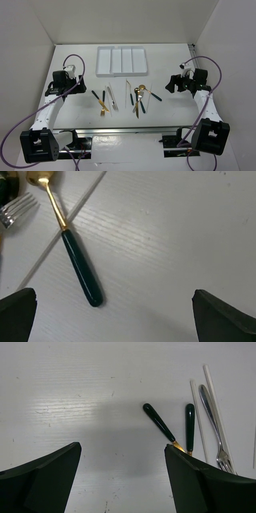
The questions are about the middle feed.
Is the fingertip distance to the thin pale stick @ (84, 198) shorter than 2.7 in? no
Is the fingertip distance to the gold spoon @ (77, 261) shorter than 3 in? no
